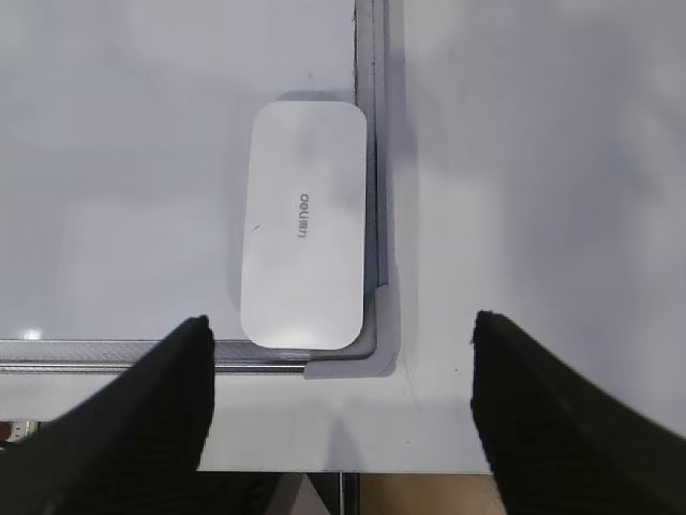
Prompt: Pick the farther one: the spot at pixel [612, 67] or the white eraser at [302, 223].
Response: the spot at pixel [612, 67]

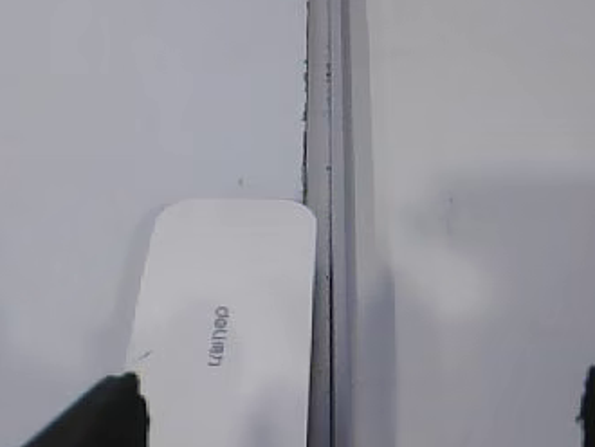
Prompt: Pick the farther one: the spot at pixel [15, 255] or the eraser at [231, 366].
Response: the spot at pixel [15, 255]

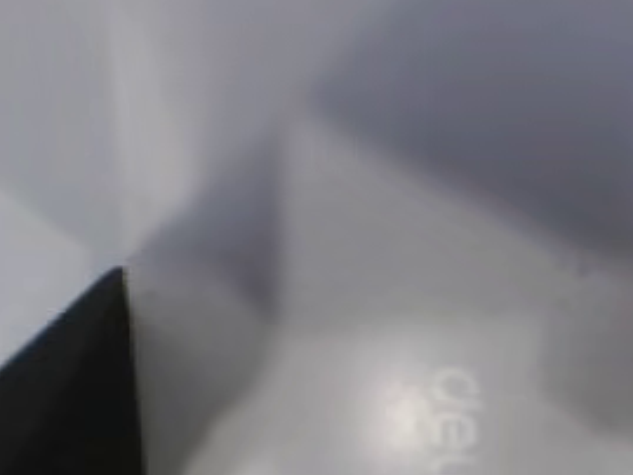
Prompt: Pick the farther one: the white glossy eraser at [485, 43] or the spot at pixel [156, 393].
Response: the spot at pixel [156, 393]

